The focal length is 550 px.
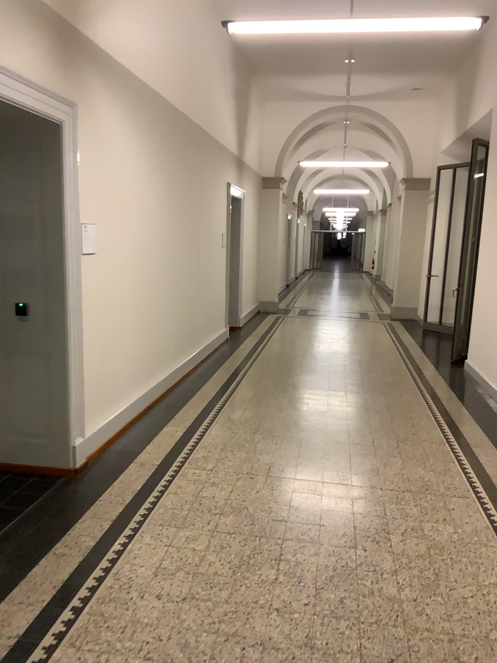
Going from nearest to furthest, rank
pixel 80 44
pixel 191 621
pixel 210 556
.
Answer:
1. pixel 191 621
2. pixel 210 556
3. pixel 80 44

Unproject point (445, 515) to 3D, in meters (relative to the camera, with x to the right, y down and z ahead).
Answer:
(1.23, 1.19, 3.43)

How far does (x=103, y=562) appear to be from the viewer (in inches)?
111

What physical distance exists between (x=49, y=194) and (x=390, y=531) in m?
2.97

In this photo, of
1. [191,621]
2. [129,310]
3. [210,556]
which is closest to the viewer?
[191,621]

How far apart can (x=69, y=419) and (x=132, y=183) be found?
204 centimetres

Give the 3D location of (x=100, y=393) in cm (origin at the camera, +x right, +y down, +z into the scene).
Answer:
(-115, 55, 432)

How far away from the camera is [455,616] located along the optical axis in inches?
98.7

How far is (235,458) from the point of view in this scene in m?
4.18

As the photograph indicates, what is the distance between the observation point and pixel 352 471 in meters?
4.02

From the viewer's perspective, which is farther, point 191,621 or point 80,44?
point 80,44

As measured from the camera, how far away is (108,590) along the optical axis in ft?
8.49

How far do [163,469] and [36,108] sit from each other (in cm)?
248

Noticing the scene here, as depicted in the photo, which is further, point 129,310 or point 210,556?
point 129,310

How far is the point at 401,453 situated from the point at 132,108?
3608 millimetres

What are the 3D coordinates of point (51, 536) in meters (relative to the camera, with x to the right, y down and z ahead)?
(-1.07, 1.16, 3.02)

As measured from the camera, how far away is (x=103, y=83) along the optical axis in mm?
4074

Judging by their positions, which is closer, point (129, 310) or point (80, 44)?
point (80, 44)

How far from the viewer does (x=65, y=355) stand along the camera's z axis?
12.1ft

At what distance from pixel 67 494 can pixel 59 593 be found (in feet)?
3.36

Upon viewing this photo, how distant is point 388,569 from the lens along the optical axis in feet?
9.30

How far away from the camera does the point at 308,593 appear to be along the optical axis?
2.62 metres

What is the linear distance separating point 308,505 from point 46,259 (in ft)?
7.65
